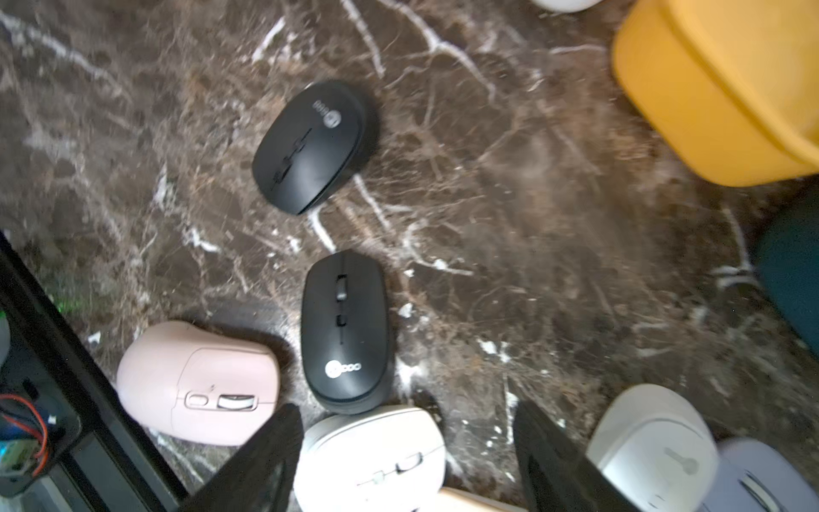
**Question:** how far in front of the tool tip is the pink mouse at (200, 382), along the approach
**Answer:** 5.8 centimetres

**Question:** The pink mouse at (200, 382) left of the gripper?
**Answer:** yes

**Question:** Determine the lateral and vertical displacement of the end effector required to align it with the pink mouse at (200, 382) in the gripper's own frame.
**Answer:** 12.5 centimetres to the left; 5.2 centimetres down

